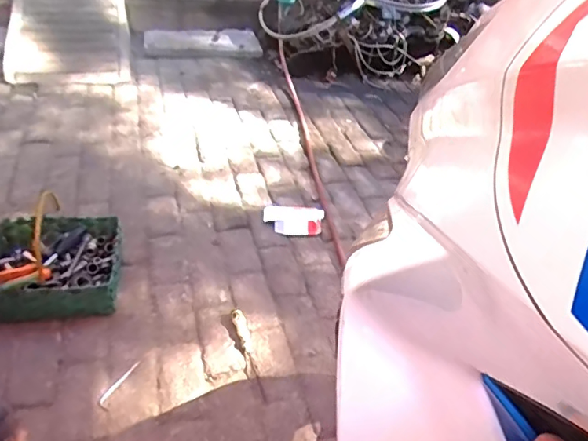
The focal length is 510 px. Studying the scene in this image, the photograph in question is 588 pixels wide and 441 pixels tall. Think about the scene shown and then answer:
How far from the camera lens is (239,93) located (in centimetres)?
242.6

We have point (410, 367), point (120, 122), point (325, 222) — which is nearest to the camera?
point (410, 367)

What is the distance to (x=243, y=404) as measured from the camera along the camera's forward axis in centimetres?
109.3

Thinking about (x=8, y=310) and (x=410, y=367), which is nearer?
(x=410, y=367)

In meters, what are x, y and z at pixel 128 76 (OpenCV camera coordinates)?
(-0.807, -0.701, 2.482)

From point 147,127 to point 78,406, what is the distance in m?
1.263

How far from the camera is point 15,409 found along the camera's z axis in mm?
1039

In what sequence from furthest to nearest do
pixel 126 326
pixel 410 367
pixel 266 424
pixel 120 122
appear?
pixel 120 122 → pixel 126 326 → pixel 266 424 → pixel 410 367

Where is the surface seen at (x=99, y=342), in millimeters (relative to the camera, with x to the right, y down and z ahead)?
(-447, 281, 1171)

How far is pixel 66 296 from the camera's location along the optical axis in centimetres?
116.6

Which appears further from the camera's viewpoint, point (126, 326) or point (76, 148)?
point (76, 148)

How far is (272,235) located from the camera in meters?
1.562

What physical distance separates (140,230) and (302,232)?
0.479m

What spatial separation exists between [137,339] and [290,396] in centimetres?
38.1

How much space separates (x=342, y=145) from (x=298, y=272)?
2.636 ft

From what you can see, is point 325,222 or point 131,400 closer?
point 131,400

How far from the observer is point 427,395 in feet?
1.221

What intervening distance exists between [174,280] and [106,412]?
15.92 inches

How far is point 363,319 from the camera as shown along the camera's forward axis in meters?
0.386

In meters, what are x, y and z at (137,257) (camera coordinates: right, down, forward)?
(-0.459, 0.110, 1.498)

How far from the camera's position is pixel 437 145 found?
1.264ft

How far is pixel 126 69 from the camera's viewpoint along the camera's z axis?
2454 mm

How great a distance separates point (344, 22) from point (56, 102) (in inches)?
57.94
